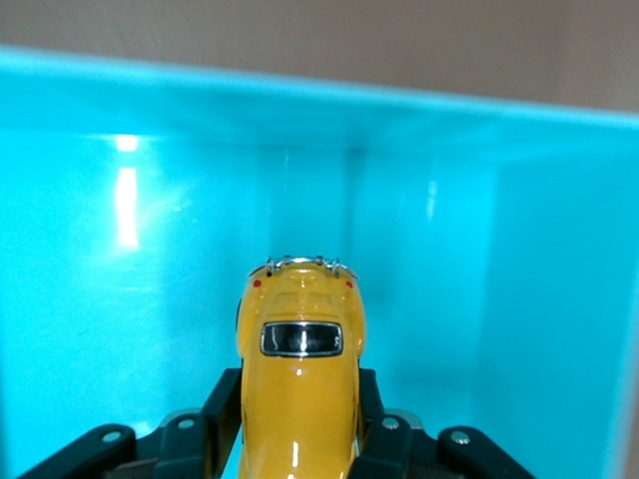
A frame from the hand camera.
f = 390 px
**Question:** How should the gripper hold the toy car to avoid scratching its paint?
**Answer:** Gently, but firmly enough not to slip.

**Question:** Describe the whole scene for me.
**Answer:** A black gripper is holding a shiny yellow toy car with a dark rear window and a silver bumper. Behind it is a bright blue plastic container with light reflecting off its inside. A plain brownish surface shows beyond the container's rim.

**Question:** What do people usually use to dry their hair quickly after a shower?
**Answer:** A hair dryer

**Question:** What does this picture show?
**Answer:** It shows a yellow toy car held between black gripper fingers over a blue container.

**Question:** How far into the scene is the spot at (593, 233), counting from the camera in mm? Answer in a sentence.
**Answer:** The range from the camera to the spot at (593, 233) is 187 mm.

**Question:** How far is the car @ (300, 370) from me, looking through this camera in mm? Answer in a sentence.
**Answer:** By my estimate, the car @ (300, 370) is 117 mm from the camera.

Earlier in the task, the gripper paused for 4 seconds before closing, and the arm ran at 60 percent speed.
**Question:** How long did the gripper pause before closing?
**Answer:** 4 seconds

